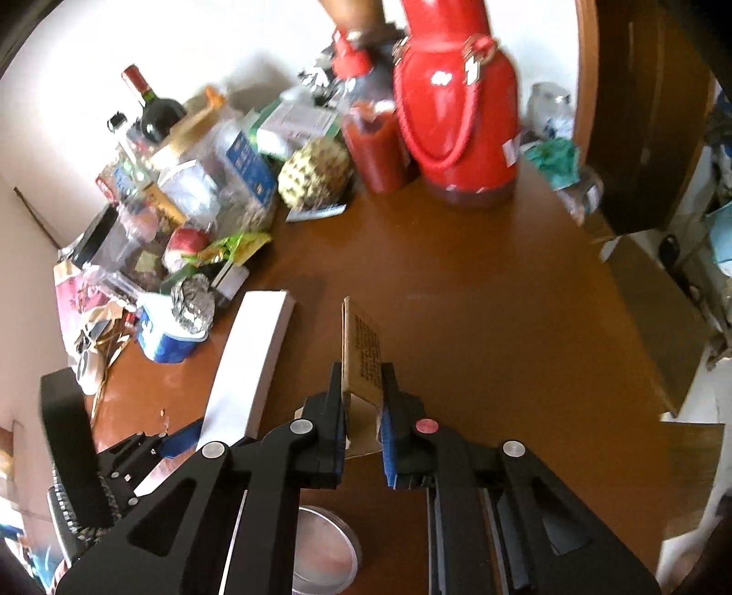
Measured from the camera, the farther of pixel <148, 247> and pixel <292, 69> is pixel <292, 69>.
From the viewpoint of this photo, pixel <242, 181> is 10.2 inches away.
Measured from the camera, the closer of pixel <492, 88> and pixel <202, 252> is pixel <492, 88>.
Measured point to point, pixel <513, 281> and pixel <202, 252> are 11.6 inches apart.
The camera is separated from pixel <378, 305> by 8.5 inches.
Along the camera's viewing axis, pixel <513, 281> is 7.4 inches out.
